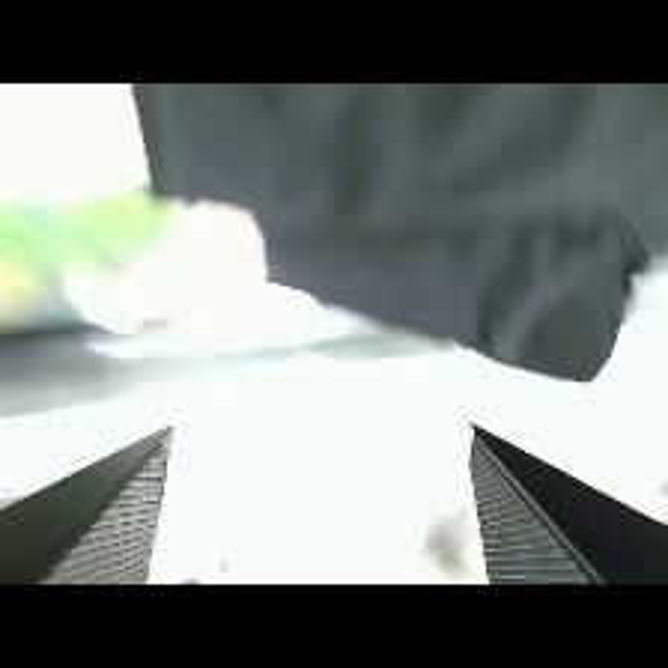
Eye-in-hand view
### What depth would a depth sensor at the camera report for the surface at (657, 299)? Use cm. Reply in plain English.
Estimated at 39 centimeters.

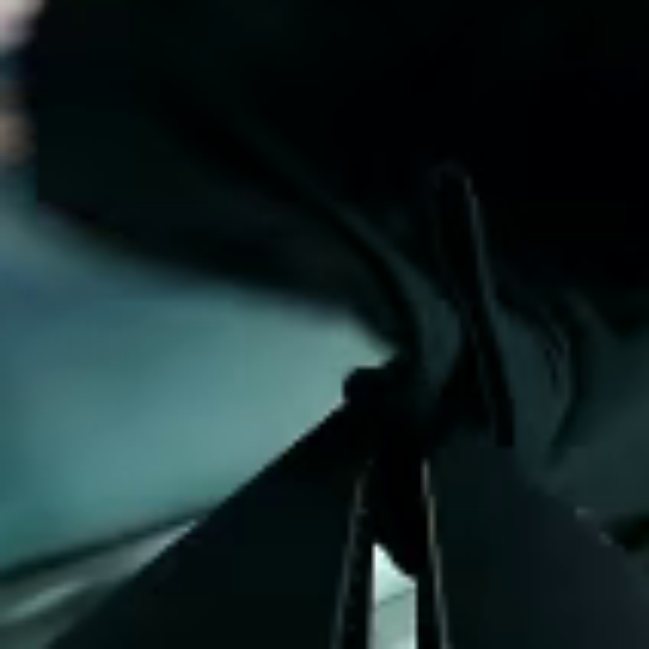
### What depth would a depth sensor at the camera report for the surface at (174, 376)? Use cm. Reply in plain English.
Estimated at 54 centimeters.

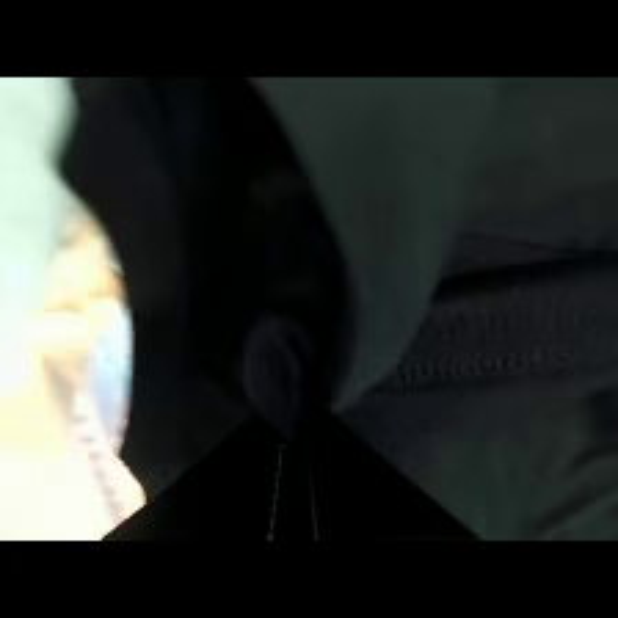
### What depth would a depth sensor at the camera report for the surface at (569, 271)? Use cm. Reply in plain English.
Estimated at 23 centimeters.

